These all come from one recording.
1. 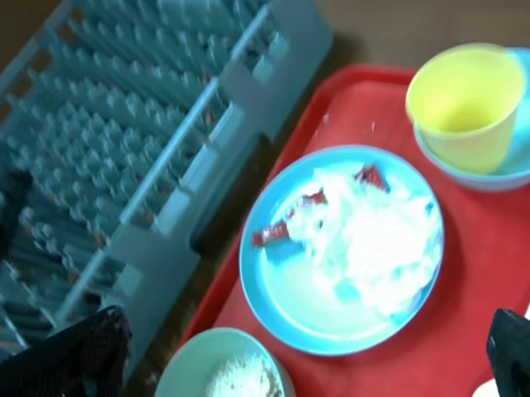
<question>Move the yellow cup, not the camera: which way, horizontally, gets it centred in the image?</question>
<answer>left</answer>
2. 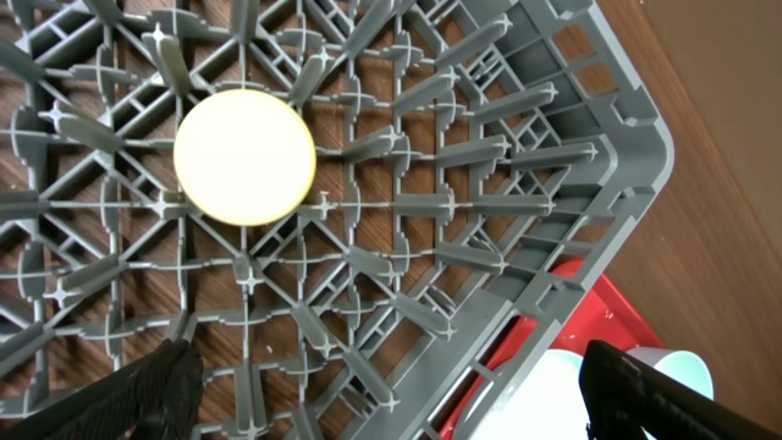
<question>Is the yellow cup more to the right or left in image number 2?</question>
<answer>left</answer>
